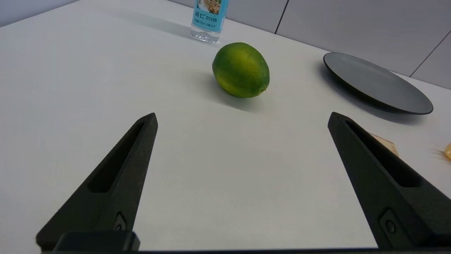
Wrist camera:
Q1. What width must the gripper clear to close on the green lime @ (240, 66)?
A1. roughly 6.6 centimeters

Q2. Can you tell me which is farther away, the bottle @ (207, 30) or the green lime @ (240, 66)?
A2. The more distant is the bottle.

